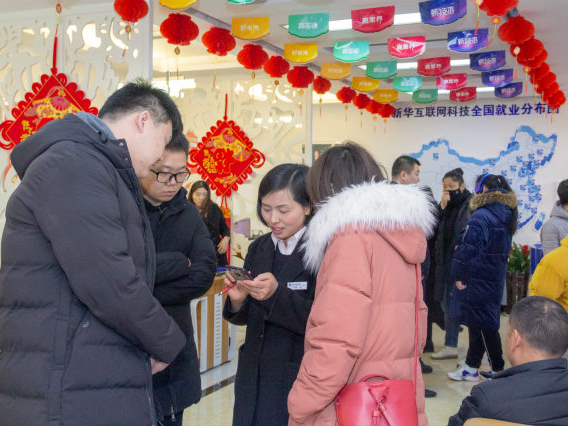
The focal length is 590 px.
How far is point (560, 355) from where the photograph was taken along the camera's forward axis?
87.2 inches

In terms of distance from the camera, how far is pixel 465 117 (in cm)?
1130

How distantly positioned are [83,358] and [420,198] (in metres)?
1.11

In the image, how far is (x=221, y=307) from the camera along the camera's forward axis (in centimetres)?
541

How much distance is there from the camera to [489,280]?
459 centimetres

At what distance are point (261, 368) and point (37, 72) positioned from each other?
14.5 feet

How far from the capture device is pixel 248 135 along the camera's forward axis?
316 inches

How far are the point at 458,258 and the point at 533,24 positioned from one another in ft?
8.80

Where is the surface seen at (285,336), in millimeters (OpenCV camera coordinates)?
(6, 455, 2184)

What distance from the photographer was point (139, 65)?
501cm

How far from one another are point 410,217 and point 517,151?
32.5 feet

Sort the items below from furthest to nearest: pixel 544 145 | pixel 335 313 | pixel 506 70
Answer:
1. pixel 544 145
2. pixel 506 70
3. pixel 335 313

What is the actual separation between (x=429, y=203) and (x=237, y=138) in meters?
6.19

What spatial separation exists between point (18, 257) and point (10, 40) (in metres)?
4.75

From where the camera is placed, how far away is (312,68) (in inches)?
344

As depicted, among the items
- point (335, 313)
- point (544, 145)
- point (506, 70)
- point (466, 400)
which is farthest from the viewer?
point (544, 145)

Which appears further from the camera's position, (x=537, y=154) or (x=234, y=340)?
(x=537, y=154)

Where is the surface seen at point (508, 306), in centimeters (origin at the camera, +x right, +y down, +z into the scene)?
(333, 139, 879)

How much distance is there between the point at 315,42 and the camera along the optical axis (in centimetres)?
713

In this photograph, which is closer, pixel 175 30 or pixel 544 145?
pixel 175 30

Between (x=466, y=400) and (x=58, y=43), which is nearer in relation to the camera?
(x=466, y=400)

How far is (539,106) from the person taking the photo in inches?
424

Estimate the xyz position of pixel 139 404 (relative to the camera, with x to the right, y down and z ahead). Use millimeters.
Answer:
(-386, 511, 1580)
